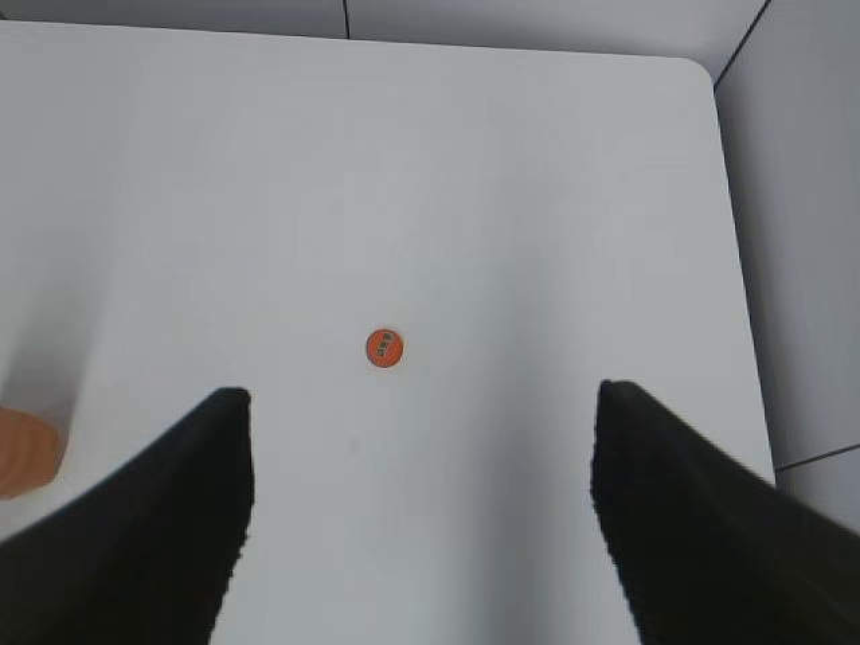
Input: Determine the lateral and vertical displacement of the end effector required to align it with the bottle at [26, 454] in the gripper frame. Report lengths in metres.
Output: To center the bottle at [26, 454] on the tool axis, the gripper moves 0.269 m to the left and 0.212 m down.
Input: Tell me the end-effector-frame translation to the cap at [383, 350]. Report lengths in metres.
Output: The hand-frame displacement from the fingertips to the cap at [383, 350] is 0.028 m to the left, 0.183 m down and 0.365 m forward.
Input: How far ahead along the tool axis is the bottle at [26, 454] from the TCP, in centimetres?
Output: Projected onto the approach axis, the distance from the fingertips to the bottle at [26, 454] comes to 27.6 cm.
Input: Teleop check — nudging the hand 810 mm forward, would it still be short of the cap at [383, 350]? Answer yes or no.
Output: no
